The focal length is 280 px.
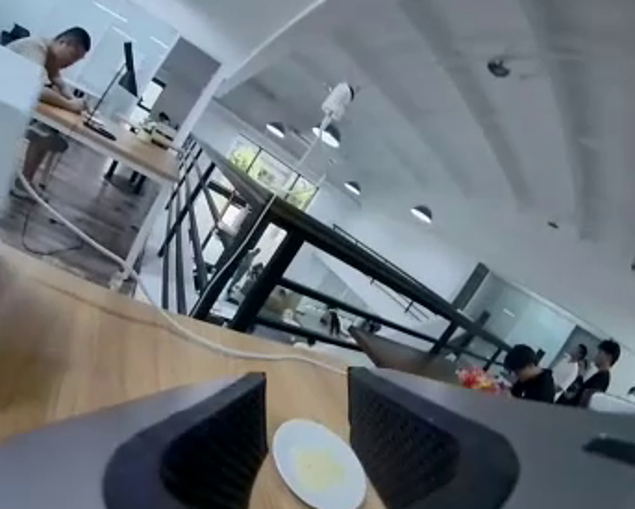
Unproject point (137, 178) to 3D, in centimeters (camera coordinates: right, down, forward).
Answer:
(-230.4, -95.4, 310.6)

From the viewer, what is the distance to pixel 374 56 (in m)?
3.682

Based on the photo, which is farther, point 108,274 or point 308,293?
point 108,274

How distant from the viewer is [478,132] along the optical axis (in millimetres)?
4032

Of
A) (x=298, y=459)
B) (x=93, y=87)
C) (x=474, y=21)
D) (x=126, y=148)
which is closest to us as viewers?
(x=298, y=459)

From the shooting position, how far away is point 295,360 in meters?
0.607

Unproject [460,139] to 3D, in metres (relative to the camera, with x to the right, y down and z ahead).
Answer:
(2.600, -2.033, 4.538)

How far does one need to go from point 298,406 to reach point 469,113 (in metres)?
4.707

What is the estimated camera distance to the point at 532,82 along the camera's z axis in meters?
2.434

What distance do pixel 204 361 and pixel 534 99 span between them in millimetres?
4128

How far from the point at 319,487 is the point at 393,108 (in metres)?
5.609

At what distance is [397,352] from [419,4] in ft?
11.467

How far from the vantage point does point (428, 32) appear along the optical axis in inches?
106.72

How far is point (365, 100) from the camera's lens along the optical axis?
5.074 metres

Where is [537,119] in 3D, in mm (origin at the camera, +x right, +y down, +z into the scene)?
(2912, -1704, 2912)

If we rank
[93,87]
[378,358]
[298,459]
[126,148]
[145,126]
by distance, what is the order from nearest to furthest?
[298,459]
[378,358]
[126,148]
[145,126]
[93,87]

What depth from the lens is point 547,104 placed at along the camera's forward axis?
8.434 ft

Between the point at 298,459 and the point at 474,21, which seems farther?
the point at 474,21

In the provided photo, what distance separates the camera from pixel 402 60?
3451 millimetres

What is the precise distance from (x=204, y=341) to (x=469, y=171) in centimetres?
620.8

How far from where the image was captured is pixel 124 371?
0.296 m

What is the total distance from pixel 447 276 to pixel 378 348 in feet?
19.273

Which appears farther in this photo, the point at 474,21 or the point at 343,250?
the point at 474,21
